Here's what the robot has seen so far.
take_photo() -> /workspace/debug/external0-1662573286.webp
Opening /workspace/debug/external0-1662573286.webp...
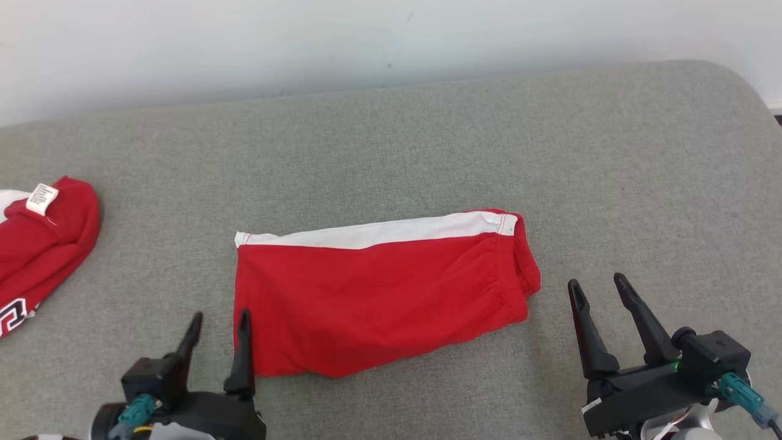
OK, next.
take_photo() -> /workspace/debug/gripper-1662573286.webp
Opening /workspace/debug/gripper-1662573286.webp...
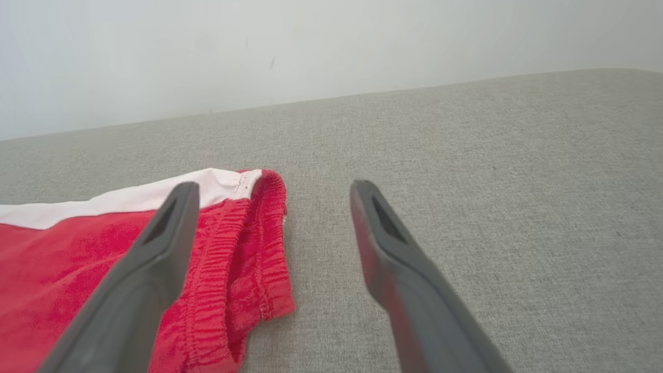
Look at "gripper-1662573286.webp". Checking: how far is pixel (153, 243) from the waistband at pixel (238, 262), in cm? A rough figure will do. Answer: 12 cm
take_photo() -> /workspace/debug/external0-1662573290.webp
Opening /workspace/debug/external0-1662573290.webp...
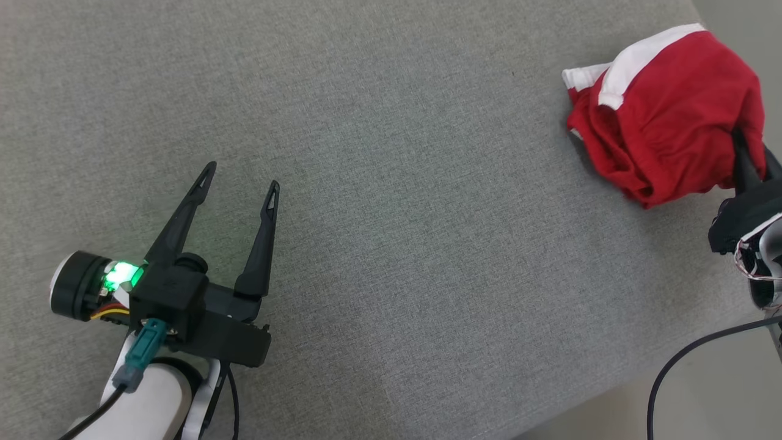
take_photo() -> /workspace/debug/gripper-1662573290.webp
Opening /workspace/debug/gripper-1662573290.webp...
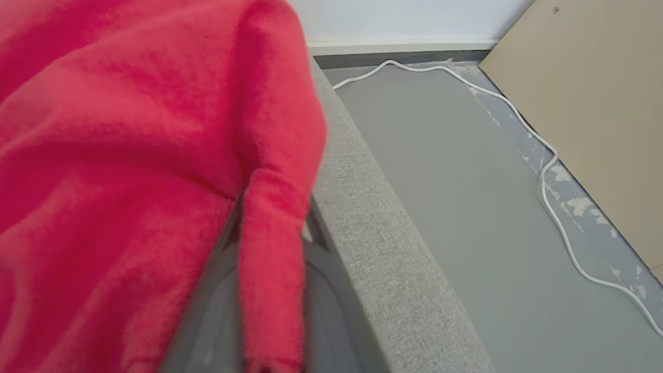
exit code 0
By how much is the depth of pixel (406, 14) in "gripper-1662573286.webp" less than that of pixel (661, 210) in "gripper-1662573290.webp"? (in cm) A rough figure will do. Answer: 22 cm
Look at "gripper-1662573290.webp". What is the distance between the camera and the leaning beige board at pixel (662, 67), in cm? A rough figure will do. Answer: 66 cm
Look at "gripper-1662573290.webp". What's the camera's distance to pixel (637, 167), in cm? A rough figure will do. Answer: 73 cm
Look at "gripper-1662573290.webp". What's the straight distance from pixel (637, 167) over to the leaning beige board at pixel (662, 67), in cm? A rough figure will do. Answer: 18 cm
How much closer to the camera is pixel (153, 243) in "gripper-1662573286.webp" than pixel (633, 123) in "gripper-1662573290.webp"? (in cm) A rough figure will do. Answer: 64 cm
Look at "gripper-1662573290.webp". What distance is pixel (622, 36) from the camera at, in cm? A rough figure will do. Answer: 70 cm
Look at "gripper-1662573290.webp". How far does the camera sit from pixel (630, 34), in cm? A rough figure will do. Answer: 69 cm
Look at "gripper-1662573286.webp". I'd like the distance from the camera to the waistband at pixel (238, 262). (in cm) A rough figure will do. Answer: 20 cm
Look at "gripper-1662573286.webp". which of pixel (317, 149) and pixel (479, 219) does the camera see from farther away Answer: pixel (317, 149)
